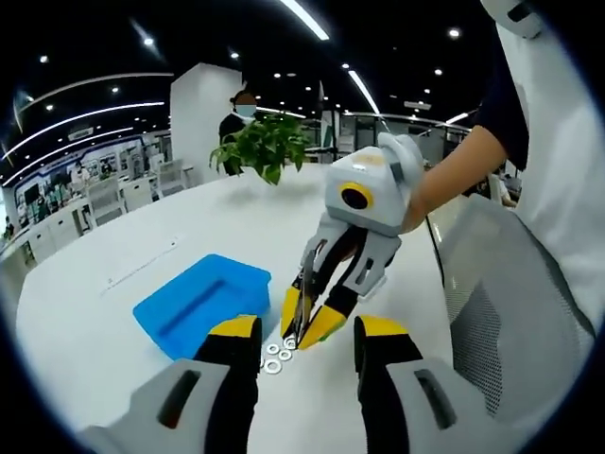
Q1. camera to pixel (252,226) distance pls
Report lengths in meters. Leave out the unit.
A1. 0.523

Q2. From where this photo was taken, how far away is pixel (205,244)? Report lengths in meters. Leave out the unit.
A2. 0.431

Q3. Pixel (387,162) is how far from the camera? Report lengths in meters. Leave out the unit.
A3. 0.143

